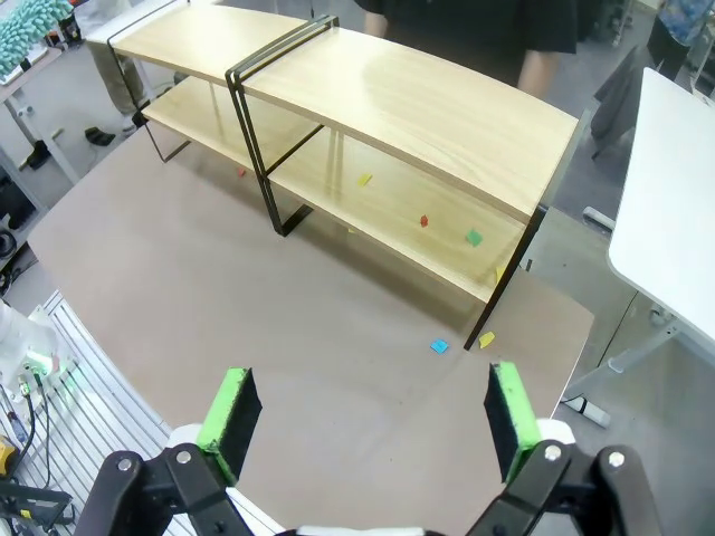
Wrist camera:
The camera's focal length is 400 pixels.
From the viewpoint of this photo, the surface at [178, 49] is 54.8 cm away.
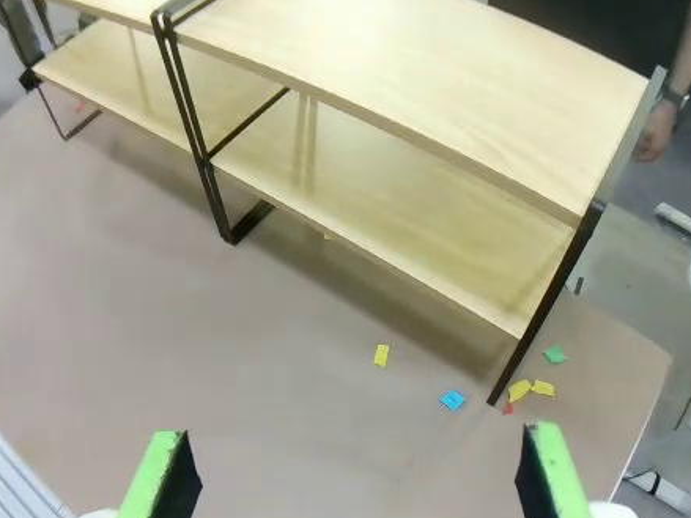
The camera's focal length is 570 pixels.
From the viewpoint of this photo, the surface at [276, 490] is 58.0 cm away.
